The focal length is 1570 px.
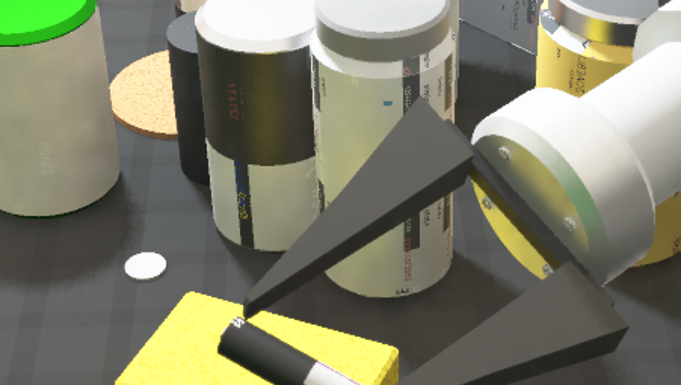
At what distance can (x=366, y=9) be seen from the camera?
0.672 meters

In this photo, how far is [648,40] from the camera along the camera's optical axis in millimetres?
597

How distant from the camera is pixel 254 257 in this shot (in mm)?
773

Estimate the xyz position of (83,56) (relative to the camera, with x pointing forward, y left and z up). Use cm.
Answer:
(76.1, 12.5, 6.6)

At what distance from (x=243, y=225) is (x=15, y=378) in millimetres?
133

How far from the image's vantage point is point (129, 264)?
0.768 metres

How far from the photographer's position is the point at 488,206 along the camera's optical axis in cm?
57.5

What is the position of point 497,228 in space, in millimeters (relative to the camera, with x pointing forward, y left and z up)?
(581, -58, -13)

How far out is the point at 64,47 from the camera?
749 mm

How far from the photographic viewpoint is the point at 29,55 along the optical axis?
0.742 metres

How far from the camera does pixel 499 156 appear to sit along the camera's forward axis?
0.552 metres

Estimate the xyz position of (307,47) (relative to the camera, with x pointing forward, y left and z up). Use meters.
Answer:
(0.708, 0.015, 0.066)

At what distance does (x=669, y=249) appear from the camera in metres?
0.751
